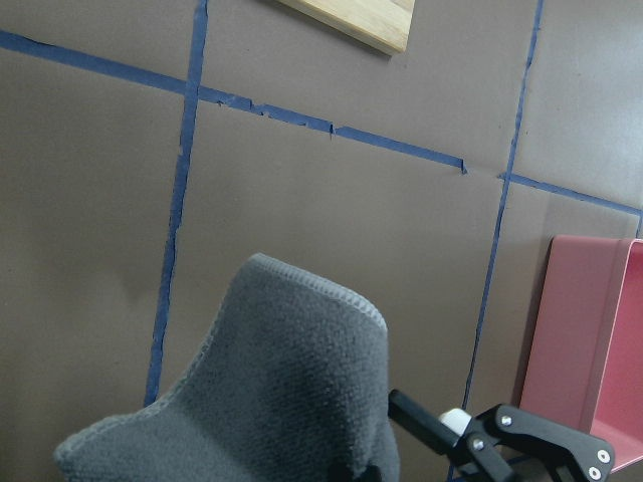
[request] Check which of the surface at (216, 295) and the surface at (344, 410) is farther from the camera.
[reply] surface at (216, 295)
[request] Need depth of the surface at (342, 297) from the camera. In centimeters, please. Just the number.
[reply] 17.0
[request] The surface at (618, 353) and the surface at (370, 215): which is further from the camera?
[reply] surface at (618, 353)
[request] From this vantage point, how far off is the surface at (361, 28)? In centimeters, please. Just the number.
[reply] 39.2
